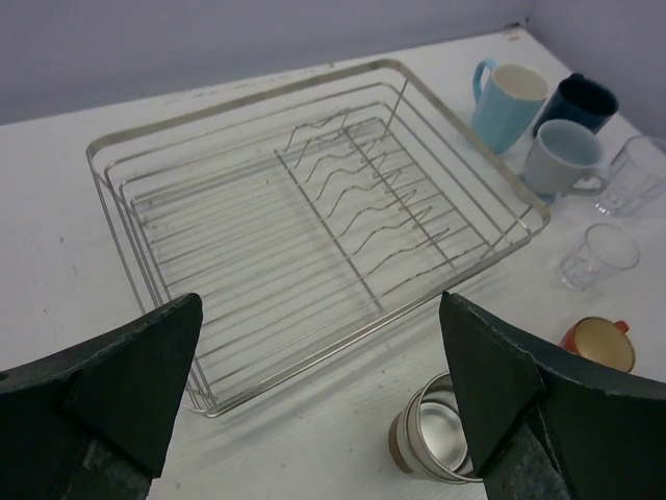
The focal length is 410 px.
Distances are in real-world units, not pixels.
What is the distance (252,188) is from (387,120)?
252mm

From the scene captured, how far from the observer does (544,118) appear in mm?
634

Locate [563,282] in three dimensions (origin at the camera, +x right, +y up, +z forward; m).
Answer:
(0.287, -0.038, 0.517)

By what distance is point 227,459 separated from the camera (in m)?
0.37

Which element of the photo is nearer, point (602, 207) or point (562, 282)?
point (562, 282)

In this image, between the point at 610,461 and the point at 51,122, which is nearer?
the point at 610,461

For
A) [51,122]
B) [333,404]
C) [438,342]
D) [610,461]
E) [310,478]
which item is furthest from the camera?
[51,122]

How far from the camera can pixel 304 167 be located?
573 mm

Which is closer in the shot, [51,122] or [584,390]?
[584,390]

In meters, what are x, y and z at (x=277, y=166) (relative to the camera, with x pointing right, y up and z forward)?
(-0.087, 0.122, 0.568)

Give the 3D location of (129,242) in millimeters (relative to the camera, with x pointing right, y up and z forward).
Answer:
(-251, 13, 482)

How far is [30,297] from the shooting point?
1.418ft

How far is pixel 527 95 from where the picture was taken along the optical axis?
0.58 m

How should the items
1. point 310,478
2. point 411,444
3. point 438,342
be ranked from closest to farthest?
point 411,444 → point 310,478 → point 438,342

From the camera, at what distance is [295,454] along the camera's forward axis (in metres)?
0.38

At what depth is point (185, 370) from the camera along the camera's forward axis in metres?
0.13

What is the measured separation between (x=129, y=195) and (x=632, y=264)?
2.026 feet

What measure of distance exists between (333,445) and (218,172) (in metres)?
0.37

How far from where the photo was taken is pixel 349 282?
483 mm

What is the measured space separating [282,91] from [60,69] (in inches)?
12.85

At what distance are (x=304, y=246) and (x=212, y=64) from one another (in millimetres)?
368

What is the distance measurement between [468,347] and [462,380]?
1.2cm

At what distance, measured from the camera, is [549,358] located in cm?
8.7
